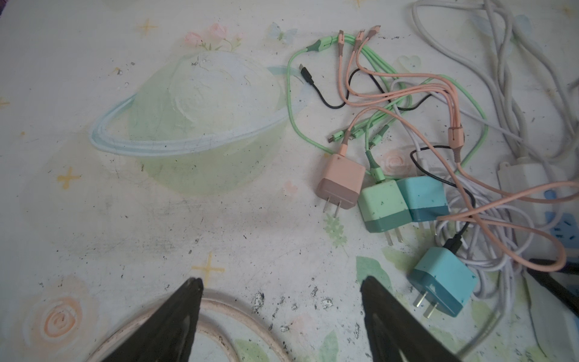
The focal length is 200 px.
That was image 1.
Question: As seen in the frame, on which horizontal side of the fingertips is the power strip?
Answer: Right

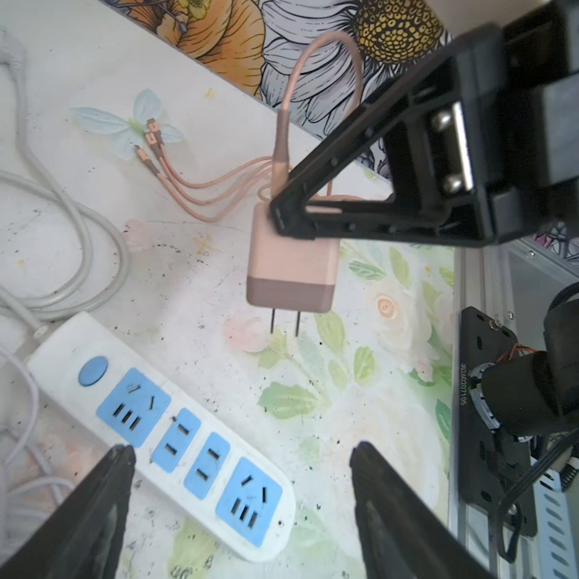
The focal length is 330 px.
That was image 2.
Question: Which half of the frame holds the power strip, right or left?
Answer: Left

